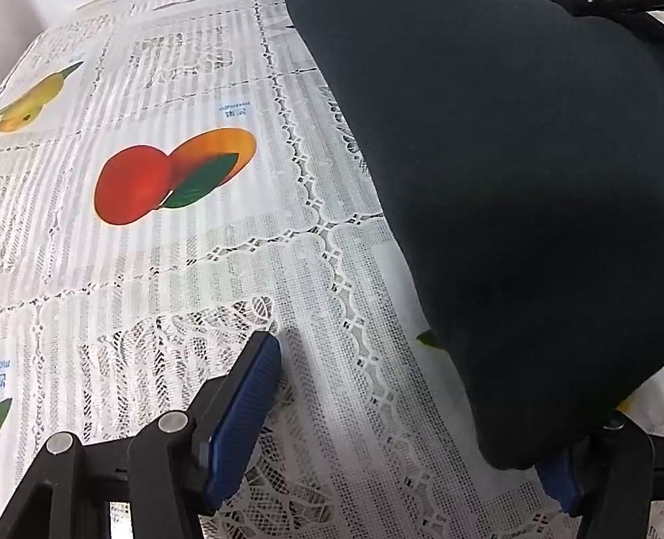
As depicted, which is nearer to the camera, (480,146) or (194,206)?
(480,146)

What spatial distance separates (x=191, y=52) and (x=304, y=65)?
0.088 m

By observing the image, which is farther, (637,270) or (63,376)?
(63,376)

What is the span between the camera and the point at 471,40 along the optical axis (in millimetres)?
124

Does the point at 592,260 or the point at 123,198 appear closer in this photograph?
the point at 592,260

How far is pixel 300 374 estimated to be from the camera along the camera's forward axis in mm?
122

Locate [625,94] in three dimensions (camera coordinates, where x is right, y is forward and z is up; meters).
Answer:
(0.102, 0.110, 0.060)

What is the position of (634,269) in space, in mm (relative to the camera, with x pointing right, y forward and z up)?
(73, 83, -2)

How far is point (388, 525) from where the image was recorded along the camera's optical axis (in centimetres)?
9.5

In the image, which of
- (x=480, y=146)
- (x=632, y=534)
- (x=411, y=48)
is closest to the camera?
(x=632, y=534)

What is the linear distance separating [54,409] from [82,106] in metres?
0.193

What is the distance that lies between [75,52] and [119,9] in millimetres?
90

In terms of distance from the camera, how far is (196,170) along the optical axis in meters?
0.177

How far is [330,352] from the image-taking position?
0.125 metres

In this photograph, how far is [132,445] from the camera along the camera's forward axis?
0.243 feet

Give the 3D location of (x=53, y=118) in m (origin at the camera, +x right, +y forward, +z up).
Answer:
(-0.184, 0.213, 0.090)

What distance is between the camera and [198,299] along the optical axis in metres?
0.139

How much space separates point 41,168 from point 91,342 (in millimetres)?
124

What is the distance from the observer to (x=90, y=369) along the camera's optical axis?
12.5 cm

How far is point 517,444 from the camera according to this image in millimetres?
79

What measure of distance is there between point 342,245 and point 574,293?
83 mm

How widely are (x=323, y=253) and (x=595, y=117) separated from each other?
0.103 m

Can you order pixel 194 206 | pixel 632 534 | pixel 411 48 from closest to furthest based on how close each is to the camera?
pixel 632 534 < pixel 411 48 < pixel 194 206
